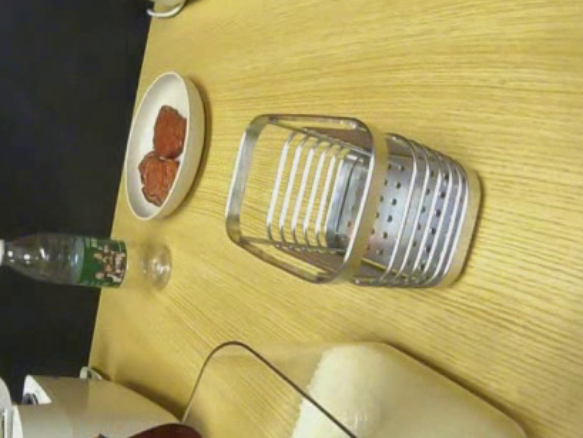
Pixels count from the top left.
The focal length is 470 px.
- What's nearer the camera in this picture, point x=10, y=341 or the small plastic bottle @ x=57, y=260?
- The closer one is the small plastic bottle @ x=57, y=260.
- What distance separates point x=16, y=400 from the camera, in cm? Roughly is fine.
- 74 cm.
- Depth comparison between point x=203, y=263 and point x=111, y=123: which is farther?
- Point x=111, y=123 lies farther out.
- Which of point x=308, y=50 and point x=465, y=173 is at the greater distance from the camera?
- Point x=308, y=50.
